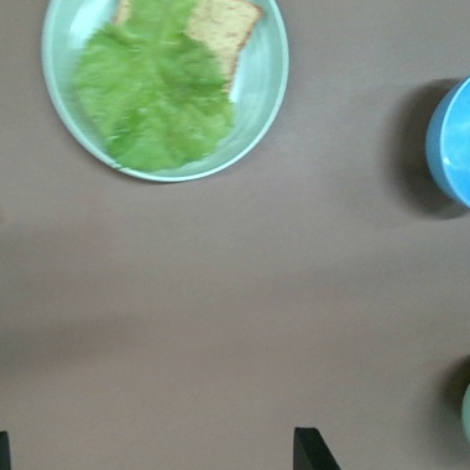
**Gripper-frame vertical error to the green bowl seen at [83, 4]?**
up 247 millimetres

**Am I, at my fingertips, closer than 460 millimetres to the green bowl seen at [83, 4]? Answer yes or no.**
yes

